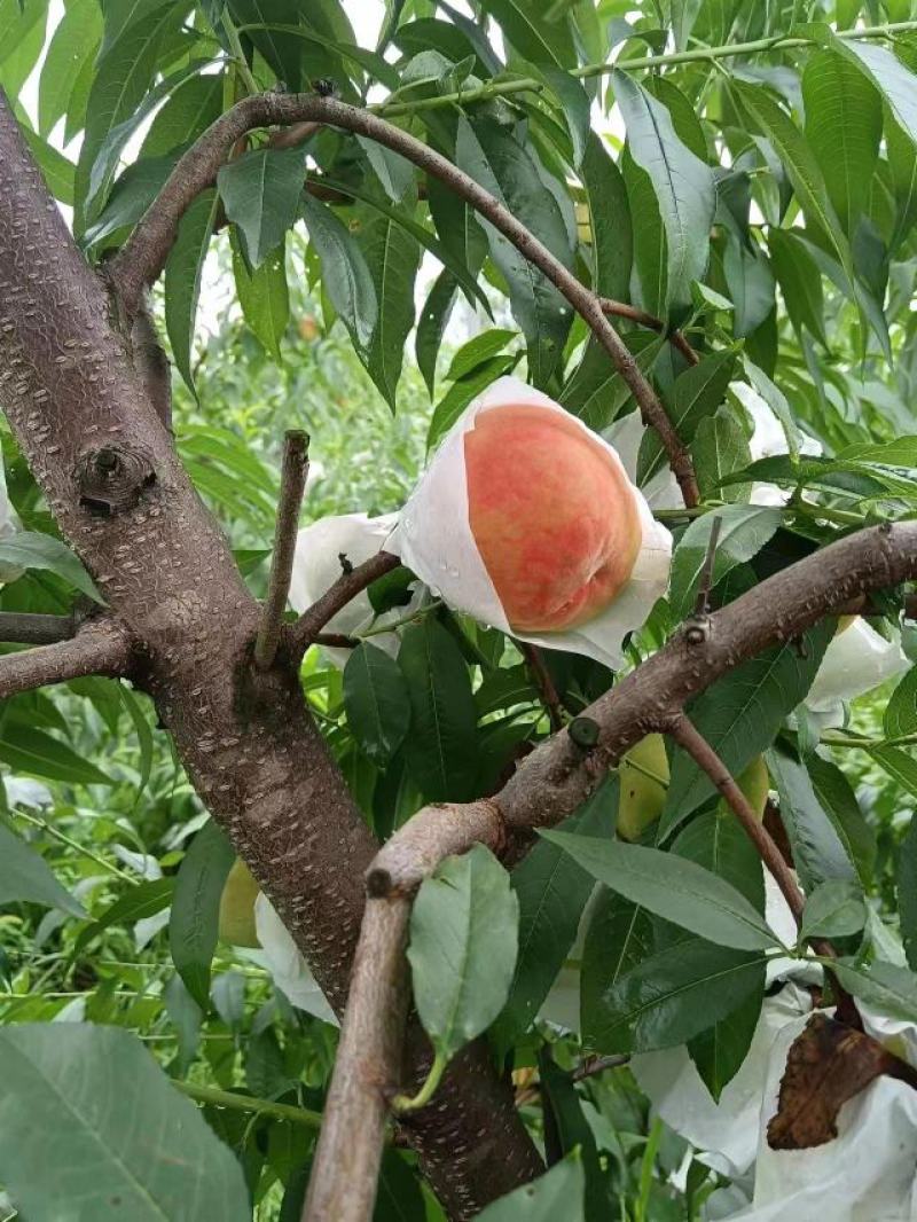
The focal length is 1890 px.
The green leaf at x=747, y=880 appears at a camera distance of 701 millimeters.
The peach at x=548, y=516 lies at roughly 693 millimeters from the camera.
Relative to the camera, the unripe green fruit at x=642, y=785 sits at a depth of 770 millimeters.
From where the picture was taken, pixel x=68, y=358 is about 692 millimeters away.
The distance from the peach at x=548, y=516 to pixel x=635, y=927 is 161 millimeters.
